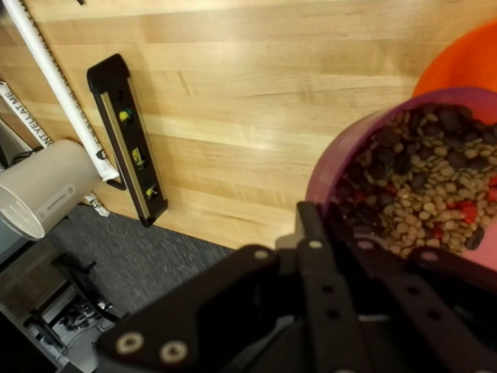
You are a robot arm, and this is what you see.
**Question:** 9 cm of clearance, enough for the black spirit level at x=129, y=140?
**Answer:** yes

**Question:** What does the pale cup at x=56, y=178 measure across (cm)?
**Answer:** 9 cm

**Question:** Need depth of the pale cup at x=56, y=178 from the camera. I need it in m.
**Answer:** 0.50 m

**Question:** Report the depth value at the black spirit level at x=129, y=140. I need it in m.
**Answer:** 0.43 m

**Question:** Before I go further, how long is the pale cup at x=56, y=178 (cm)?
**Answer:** 14 cm

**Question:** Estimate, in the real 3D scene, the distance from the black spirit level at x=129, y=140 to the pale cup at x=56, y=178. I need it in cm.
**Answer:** 15 cm

